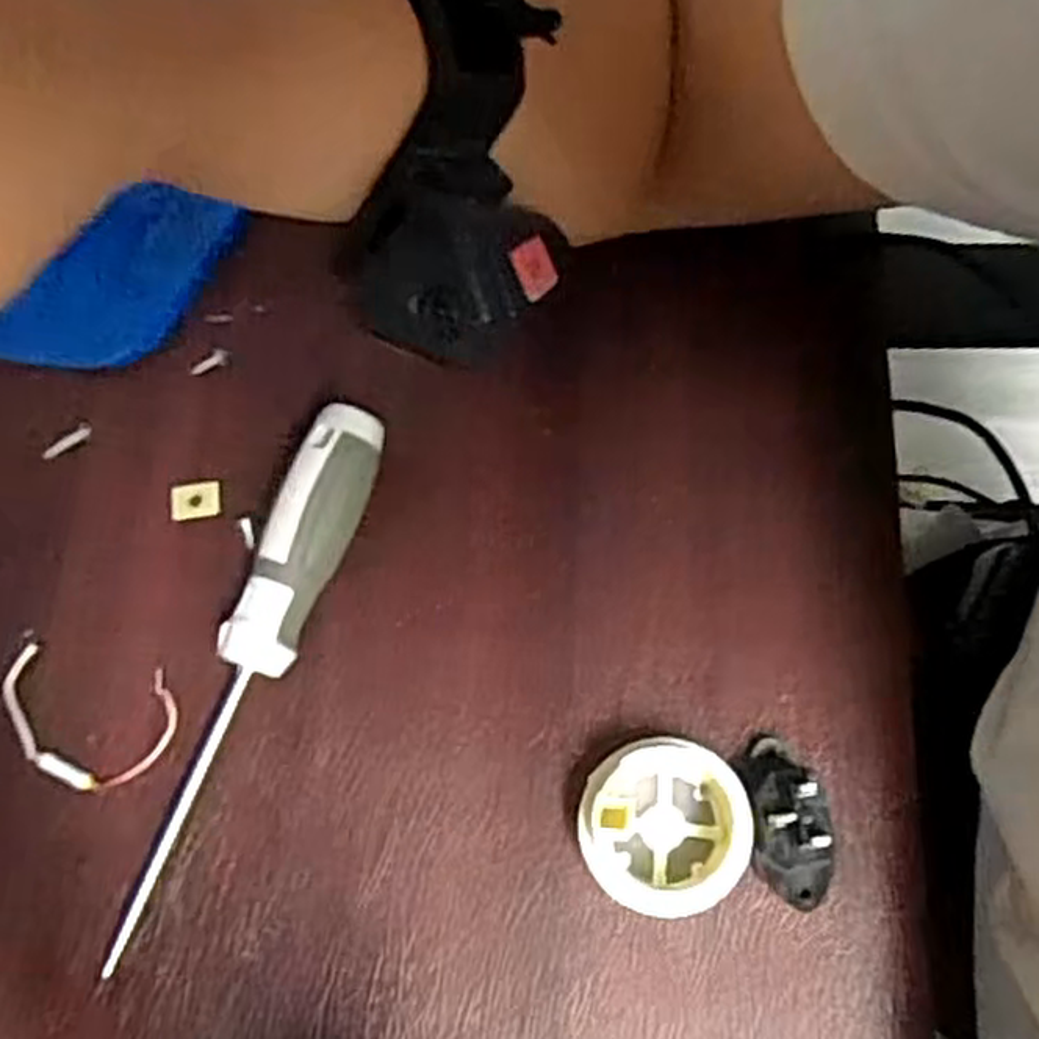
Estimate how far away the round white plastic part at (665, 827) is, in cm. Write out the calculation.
Opposite edges: (665, 736), (665, 920)
Actual size across the view: about 5.3 cm
Size in pixels = 920 - 736 = 184 px
Focal length: about 1080 px
Distance from the camera = focal length * actual size / size in pixels = 1080 * 5.3 / 184 = 31.1 cm
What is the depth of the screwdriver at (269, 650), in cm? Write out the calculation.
Opposite edges: (371, 412), (101, 981)
Actual size across the view: about 19.1 cm
Size in pixels = sqrt((371 - 101)^2 + (981 - 412)^2) = 630 px
Distance from the camera = focal length * actual size / size in pixels = 1080 * 19.1 / 630 = 32.7 cm
